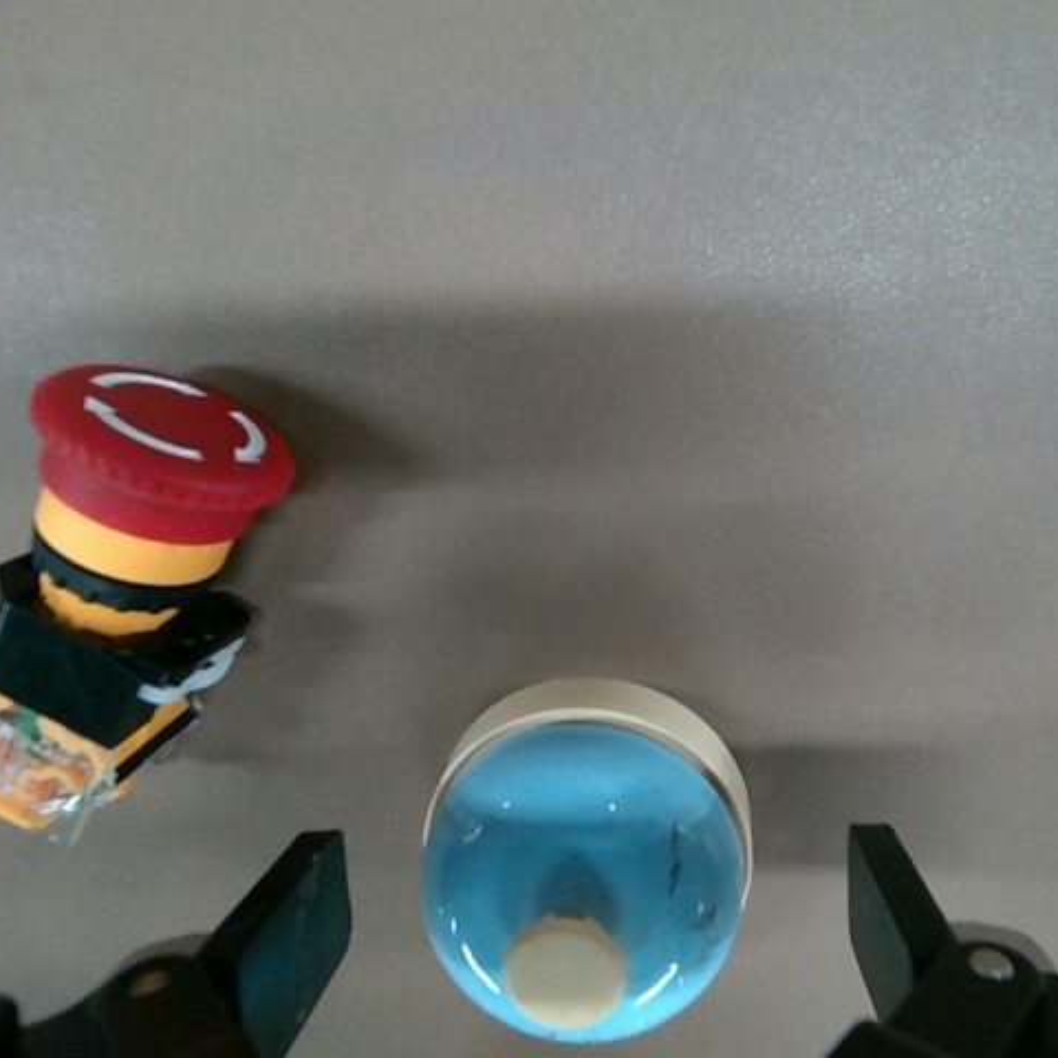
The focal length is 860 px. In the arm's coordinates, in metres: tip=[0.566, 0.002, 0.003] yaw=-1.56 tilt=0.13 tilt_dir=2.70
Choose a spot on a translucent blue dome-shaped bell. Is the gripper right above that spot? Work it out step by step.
Translucent blue dome-shaped bell: pixel (583, 876)
Going straight down, the gripper lands at: (596, 842)
Error right in the picture ≈ 0.000 m
Error up in the picture ≈ 0.010 m (measured in the arm's xy plane; from this camera angle, the point appears below the landing spot)
Picture right, in the arm's axes = (cos(yaw), sin(yaw)) = (cos(-1.56), sin(-1.56)) = (0.011, -1.000)
Picture up, in the arm's axes = (-sin(yaw), cos(yaw)) = (1.000, 0.011)
Move = error right * picture right + error up * picture up = 0.000 * (0.011, -1.000) + 0.010 * (1.000, 0.011) = (0.010, 0.000) m
New position = tip + move = (0.566, 0.002) + (0.010, 0.000) = (0.576, 0.002) m
Distance to move = sqrt(0.010^2 + 0.000^2) = 0.010 m
Lined up (within 0.02 m)? 0.010 < 0.02, so yes
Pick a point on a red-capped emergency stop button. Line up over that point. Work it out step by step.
Red-capped emergency stop button: pixel (120, 563)
Going straight down, the gripper lands at: (596, 842)
Error right in the picture ≈ -0.071 m
Error up in the picture ≈ 0.062 m
Picture right, in the arm's axes = (cos(yaw), sin(yaw)) = (cos(-1.56), sin(-1.56)) = (0.011, -1.000)
Picture up, in the arm's axes = (-sin(yaw), cos(yaw)) = (1.000, 0.011)
Move = error right * picture right + error up * picture up = -0.071 * (0.011, -1.000) + 0.062 * (1.000, 0.011) = (0.061, 0.072) m
New position = tip + move = (0.566, 0.002) + (0.061, 0.072) = (0.627, 0.074) m
Distance to move = sqrt(0.061^2 + 0.072^2) = 0.094 m
Lined up to begin with (within 0.02 m)? 0.094 >= 0.02, so no
